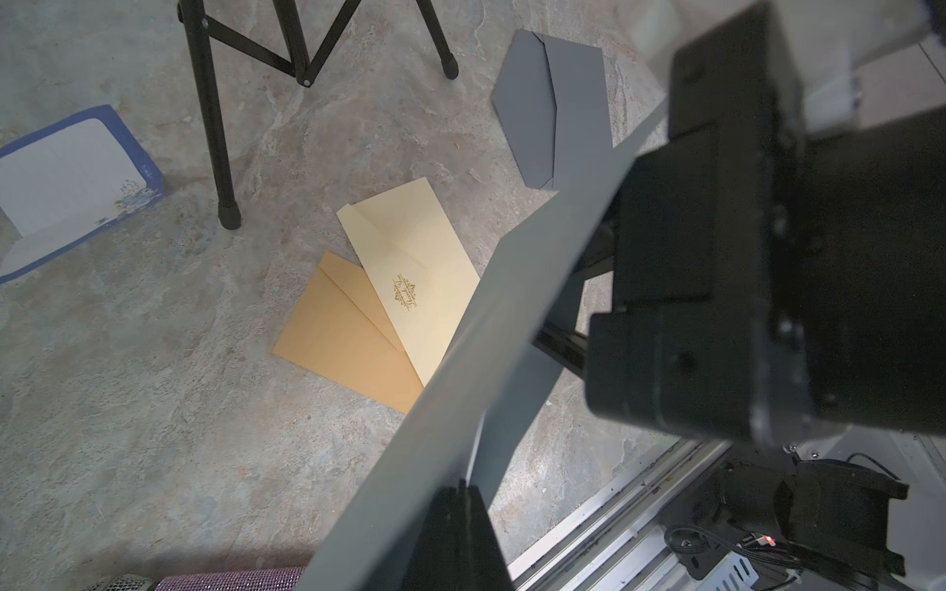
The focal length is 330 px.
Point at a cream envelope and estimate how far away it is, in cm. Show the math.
Position in the image: (419, 267)
Edges: (379, 298), (466, 254)
Size in pixels = sqrt((466 - 379)^2 + (298 - 254)^2) = 97 px
True size: about 10.3 cm
Distance = focal length * true size / size in pixels = 330 * 10.3 / 97 = 35.0 cm
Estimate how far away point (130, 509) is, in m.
0.266
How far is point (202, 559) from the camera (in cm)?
27.1
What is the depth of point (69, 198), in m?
0.298
